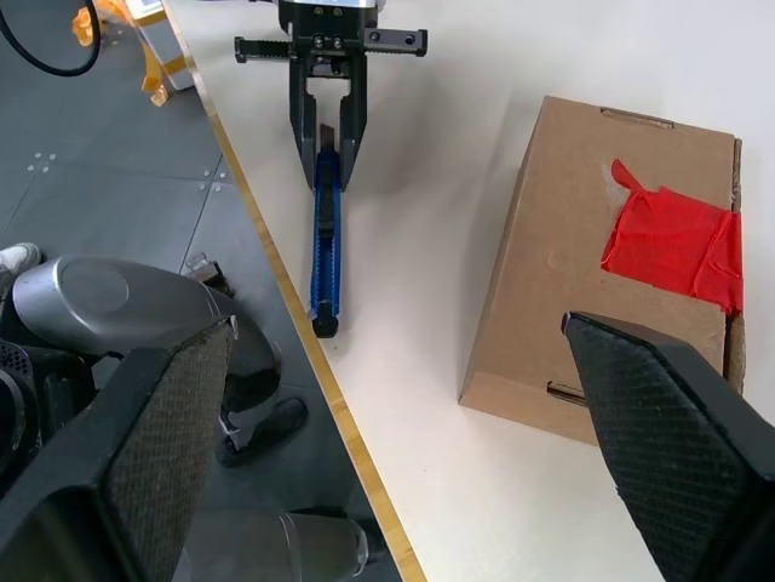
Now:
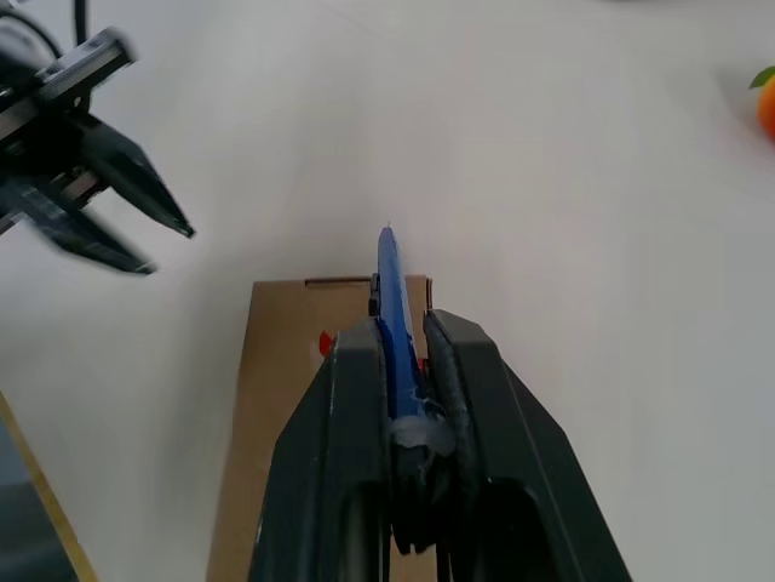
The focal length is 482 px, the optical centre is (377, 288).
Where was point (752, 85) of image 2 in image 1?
out of view
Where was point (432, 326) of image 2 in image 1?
on the gripper
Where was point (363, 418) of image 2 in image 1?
on the gripper
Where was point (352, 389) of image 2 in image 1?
on the gripper
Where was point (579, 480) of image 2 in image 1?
on the gripper
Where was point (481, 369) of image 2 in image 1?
on the gripper
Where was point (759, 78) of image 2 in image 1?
out of view
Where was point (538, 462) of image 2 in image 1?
on the gripper
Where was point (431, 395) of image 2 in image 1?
on the gripper
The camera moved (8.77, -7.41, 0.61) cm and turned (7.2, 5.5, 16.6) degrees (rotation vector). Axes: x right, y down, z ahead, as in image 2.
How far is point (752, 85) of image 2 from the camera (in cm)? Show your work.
Match in image 1: out of view, so can't triangulate
Depth ≈ 36.1 cm
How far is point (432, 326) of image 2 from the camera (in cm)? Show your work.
Match in image 1: it moves with the camera, so can't triangulate
Depth ≈ 8.7 cm
